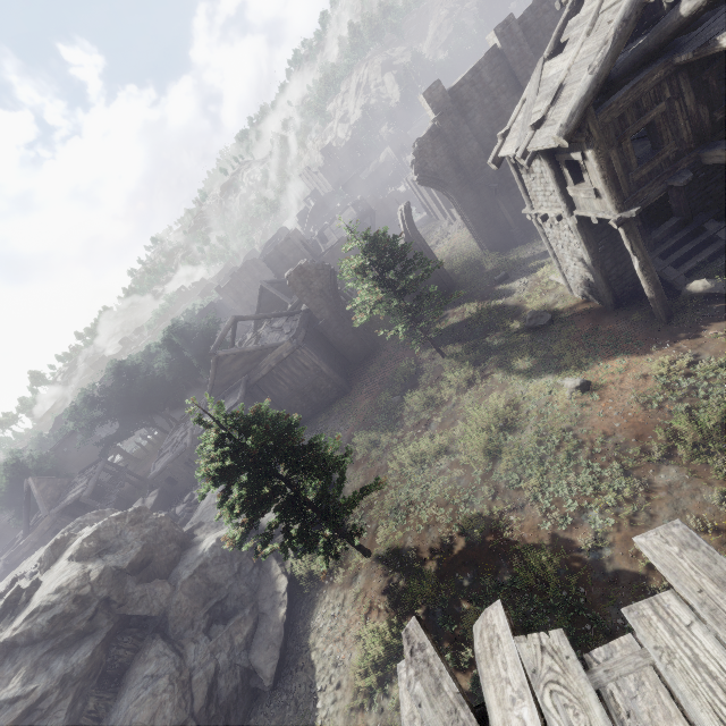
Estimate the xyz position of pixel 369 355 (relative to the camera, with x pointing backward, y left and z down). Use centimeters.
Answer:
(-2794, -48, -57)

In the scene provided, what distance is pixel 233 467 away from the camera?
10164 millimetres

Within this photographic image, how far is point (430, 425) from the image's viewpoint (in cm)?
1670

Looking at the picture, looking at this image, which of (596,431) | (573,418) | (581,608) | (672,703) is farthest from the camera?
(573,418)

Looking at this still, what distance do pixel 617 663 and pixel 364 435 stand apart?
16463mm

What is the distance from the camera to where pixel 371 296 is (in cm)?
1862

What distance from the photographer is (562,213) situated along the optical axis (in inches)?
540

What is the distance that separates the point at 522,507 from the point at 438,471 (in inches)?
148

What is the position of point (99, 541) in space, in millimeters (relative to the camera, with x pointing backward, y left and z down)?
(-14203, 10319, 6991)

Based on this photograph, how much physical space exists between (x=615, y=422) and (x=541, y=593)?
5513 millimetres

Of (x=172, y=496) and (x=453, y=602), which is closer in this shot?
(x=453, y=602)

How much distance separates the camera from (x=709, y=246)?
13.1 metres

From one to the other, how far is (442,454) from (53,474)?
54.8 m

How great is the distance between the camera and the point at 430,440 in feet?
52.2

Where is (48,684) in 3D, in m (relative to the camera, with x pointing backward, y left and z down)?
(-10.58, 9.17, 9.37)

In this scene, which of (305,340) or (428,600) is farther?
(305,340)

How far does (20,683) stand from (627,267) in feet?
79.4

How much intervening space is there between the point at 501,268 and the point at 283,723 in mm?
24083

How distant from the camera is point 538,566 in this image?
9.17 m

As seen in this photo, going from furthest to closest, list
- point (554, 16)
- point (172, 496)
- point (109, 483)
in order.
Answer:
point (109, 483)
point (172, 496)
point (554, 16)

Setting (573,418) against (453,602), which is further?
(573,418)

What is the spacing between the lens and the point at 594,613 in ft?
26.0

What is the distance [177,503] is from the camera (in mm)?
30406
